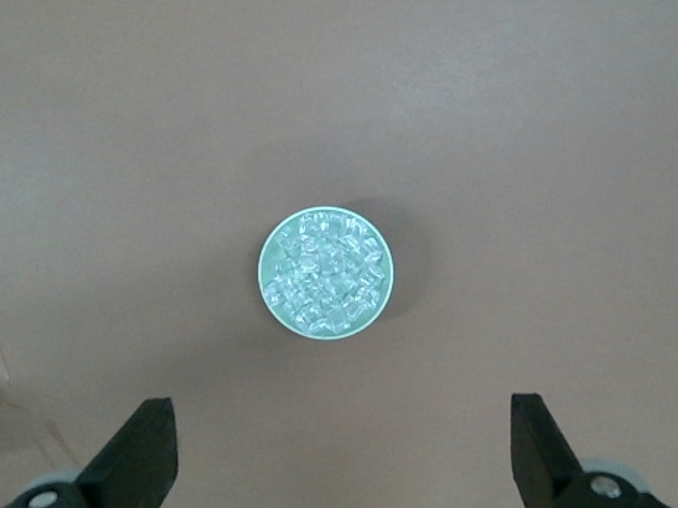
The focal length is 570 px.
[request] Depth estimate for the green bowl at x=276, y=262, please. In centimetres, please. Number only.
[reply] 58
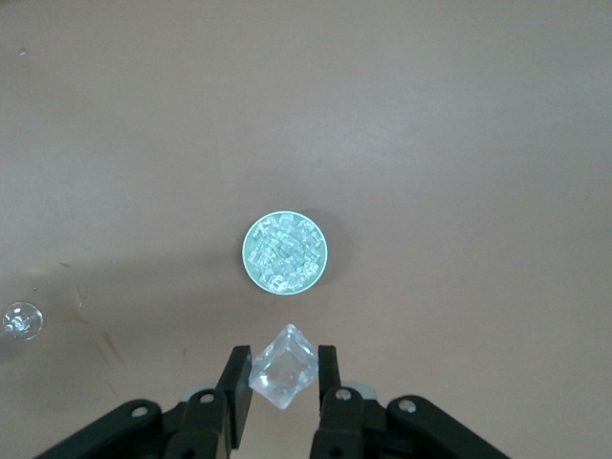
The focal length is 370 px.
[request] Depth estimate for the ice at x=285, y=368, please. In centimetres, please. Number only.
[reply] 17
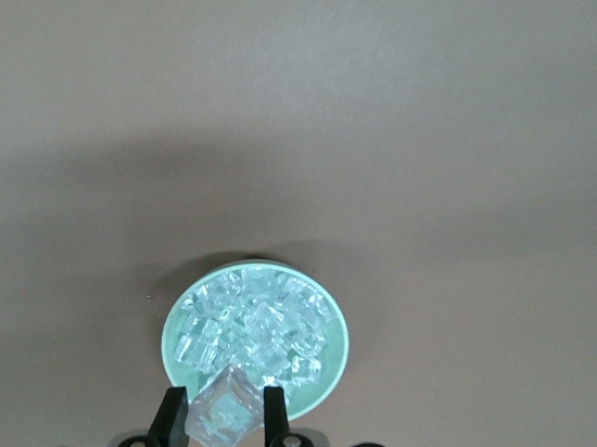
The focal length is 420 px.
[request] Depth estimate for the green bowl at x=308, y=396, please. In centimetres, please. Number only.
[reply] 32
